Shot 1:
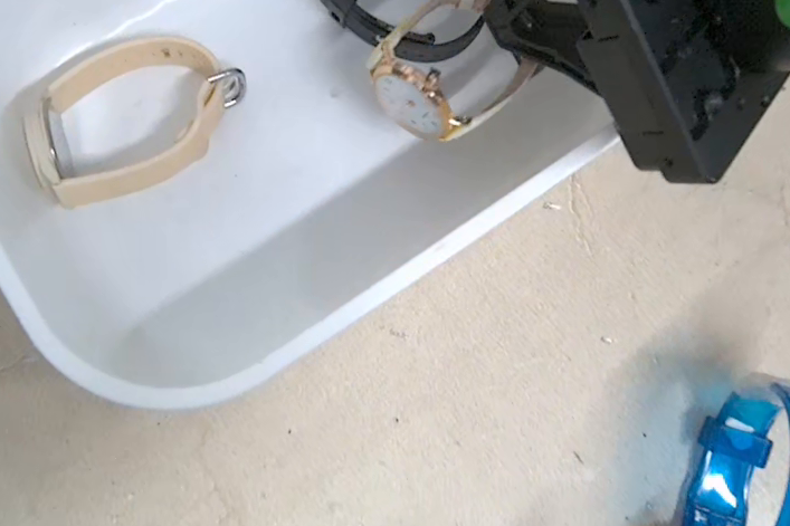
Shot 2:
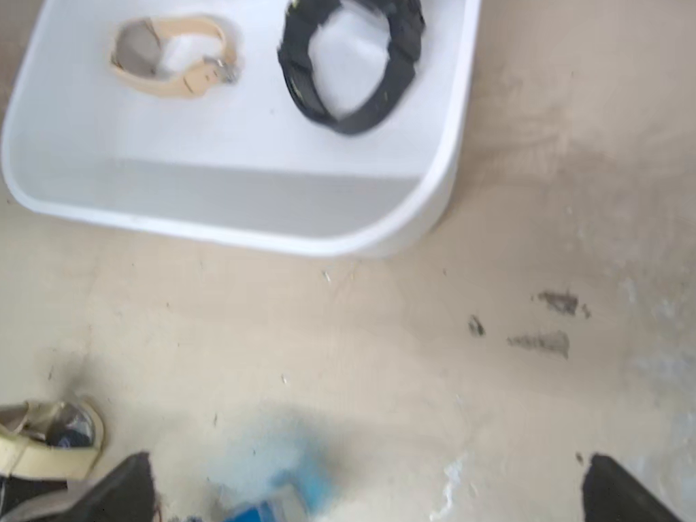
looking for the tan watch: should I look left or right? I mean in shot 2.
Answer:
Left
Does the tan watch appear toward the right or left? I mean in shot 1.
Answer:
Left
